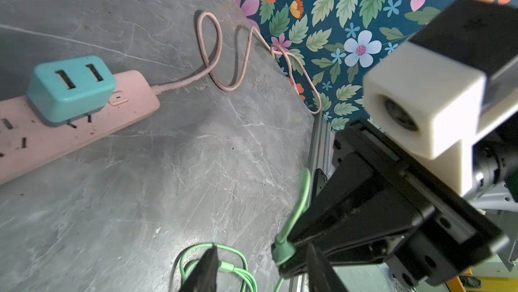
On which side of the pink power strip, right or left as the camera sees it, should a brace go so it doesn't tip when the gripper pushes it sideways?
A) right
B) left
B
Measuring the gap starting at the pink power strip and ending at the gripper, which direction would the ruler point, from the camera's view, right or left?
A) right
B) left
A
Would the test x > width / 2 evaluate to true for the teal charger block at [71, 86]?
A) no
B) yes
A
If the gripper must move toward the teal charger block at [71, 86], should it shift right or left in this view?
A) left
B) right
A
